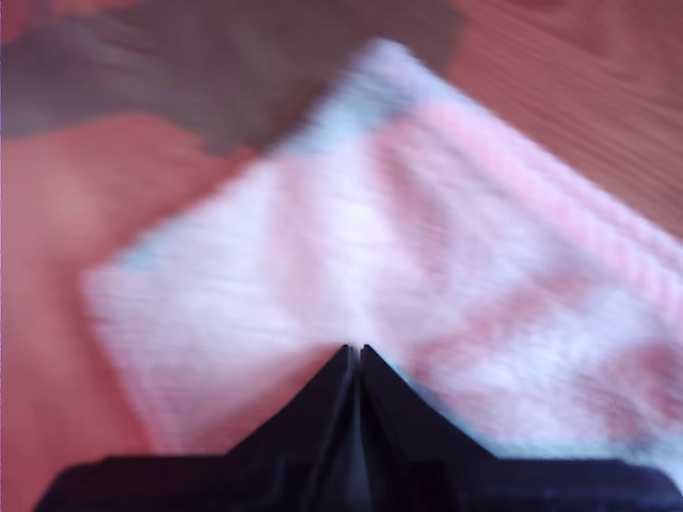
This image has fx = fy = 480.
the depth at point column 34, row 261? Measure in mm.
Somewhere near 186 millimeters.

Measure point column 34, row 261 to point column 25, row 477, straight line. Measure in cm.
Estimated: 7.8 centimeters.

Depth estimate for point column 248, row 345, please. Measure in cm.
That's 14.8 centimeters.

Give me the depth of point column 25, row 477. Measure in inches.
It's 6.0 inches away.

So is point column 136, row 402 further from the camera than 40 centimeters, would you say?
Nope

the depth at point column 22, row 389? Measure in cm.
Its depth is about 16.6 centimeters.

